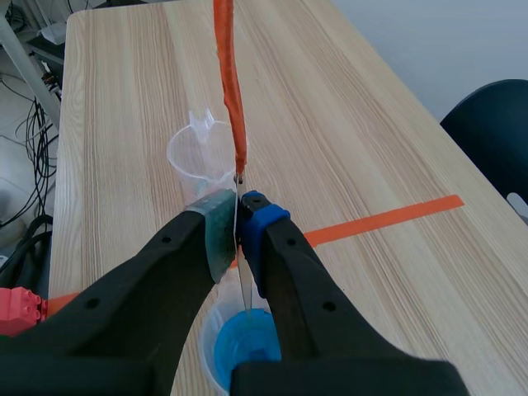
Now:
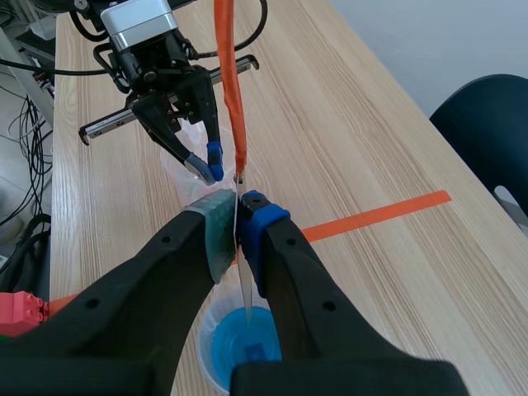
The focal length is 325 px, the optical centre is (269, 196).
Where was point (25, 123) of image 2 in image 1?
[32, 126]
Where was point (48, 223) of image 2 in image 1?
[50, 224]
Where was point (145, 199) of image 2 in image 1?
[150, 197]
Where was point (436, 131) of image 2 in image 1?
[446, 136]
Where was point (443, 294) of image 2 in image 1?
[457, 301]
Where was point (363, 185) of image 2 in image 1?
[373, 187]
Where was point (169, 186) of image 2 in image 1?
[174, 184]
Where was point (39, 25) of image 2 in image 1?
[50, 30]
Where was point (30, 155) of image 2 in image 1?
[35, 158]
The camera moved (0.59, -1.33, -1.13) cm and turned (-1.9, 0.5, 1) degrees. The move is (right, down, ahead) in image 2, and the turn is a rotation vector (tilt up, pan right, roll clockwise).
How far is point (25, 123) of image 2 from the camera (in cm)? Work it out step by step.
In image 1: (32, 126)
Lens distortion: small
With the camera's turn undone = (32, 126) rotated by (1.9, -0.5, -1) degrees = (25, 118)
Disparity in y = 118 - 123 = -5 px, too small to triangulate
Depth by eye: about 135.4 cm
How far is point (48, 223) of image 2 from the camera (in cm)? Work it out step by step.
In image 1: (50, 224)
Lens distortion: small
With the camera's turn undone = (50, 224) rotated by (1.9, -0.5, -1) degrees = (47, 217)
Disparity in y = 217 - 223 = -6 px, too small to triangulate
Depth by eye: about 74.8 cm
